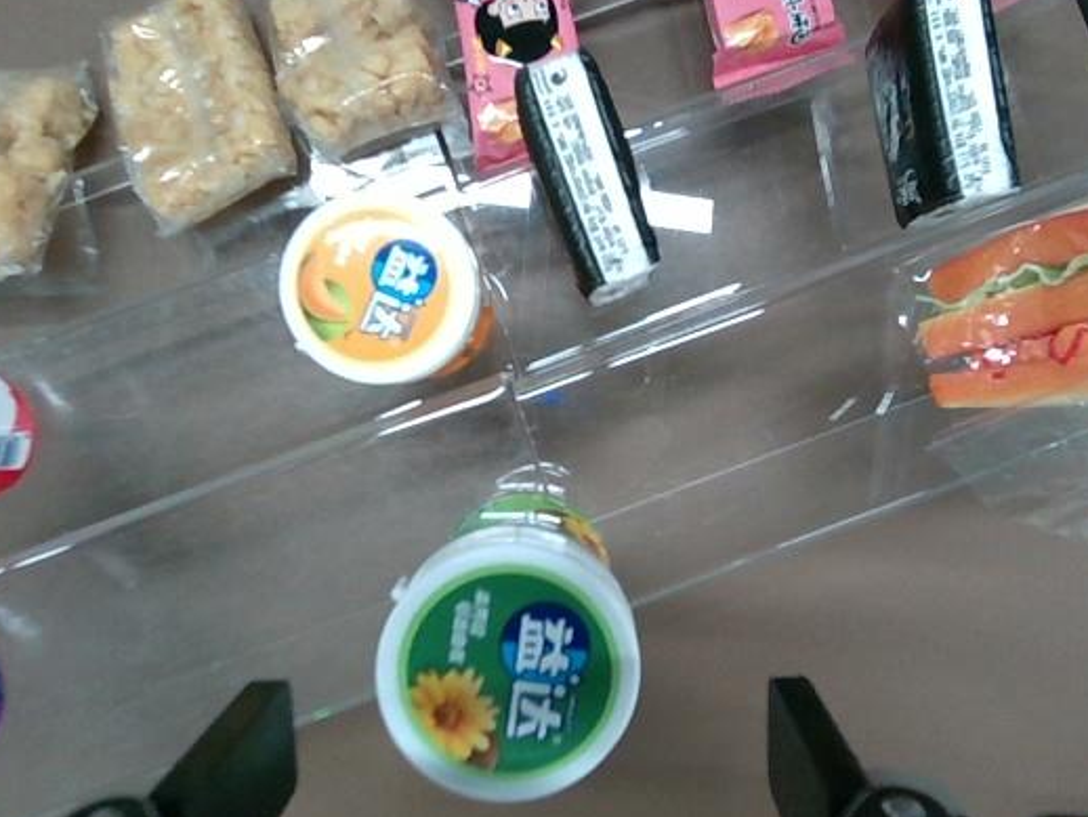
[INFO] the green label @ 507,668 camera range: 6 inches.
